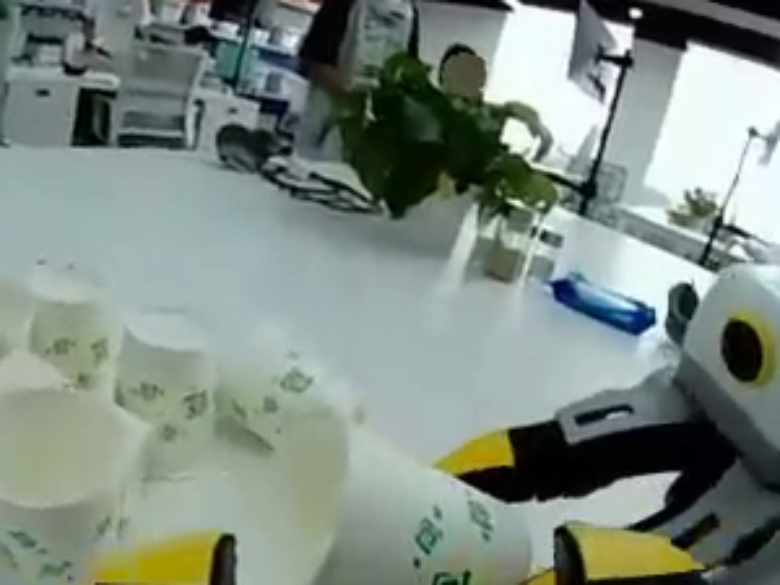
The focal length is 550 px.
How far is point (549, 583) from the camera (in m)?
0.153
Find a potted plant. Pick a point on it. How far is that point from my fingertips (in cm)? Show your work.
Where the fingertips would meet: at (381, 488), depth ≈ 12.4 cm
Potted plant: at (427, 154), depth ≈ 80.6 cm
Ahead = object depth − fingertip depth = 80.6 − 12.4 = 68.2 cm
Right of the fingertips ≈ 5.5 cm
Down from the fingertips ≈ -23.1 cm
Distance = √(ahead² + right² + down²) = √(68.2² + 5.5² + (-23.1)²) = 72.2 cm
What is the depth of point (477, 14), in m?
6.190
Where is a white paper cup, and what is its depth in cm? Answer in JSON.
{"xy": [167, 375], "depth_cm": 26.8}
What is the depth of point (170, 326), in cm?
28.8
